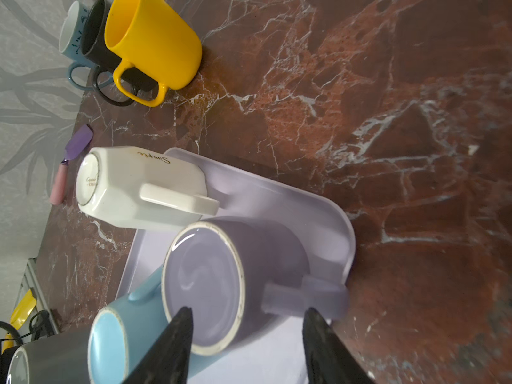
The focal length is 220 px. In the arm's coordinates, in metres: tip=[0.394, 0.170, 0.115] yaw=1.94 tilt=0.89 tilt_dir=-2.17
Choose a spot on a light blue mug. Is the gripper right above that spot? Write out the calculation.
Light blue mug: at (129, 324)
Where the gripper would land: (276, 301)
Gap right in the image: about -0.095 m
Gap up in the image: about -0.019 m
Image right, in the arm's axes = (cos(yaw), sin(yaw)) = (cos(1.94), sin(1.94)) = (-0.361, 0.933)
Image up, in the arm's axes = (-sin(yaw), cos(yaw)) = (-0.933, -0.361)
Move = gap right * image right + gap up * image up = -0.095 * (-0.361, 0.933) + (-0.019) * (-0.933, -0.361) = (0.052, -0.082) m
New position = tip + move = (0.394, 0.170) + (0.052, -0.082) = (0.446, 0.088) m
Length of the move = sqrt(0.052^2 + (-0.082)^2) = 0.097 m
Lined up (within 0.02 m)? 0.097 >= 0.02, so no
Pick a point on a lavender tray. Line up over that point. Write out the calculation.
Lavender tray: at (268, 360)
Where the gripper would land: (276, 301)
Gap right in the image: about -0.046 m
Gap up in the image: about -0.064 m
Image right, in the arm's axes = (cos(yaw), sin(yaw)) = (cos(1.94), sin(1.94)) = (-0.361, 0.933)
Image up, in the arm's axes = (-sin(yaw), cos(yaw)) = (-0.933, -0.361)
Move = gap right * image right + gap up * image up = -0.046 * (-0.361, 0.933) + (-0.064) * (-0.933, -0.361) = (0.076, -0.020) m
New position = tip + move = (0.394, 0.170) + (0.076, -0.020) = (0.470, 0.150) m
Length of the move = sqrt(0.076^2 + (-0.020)^2) = 0.079 m
Lined up to begin with (within 0.02 m)? 0.079 >= 0.02, so no
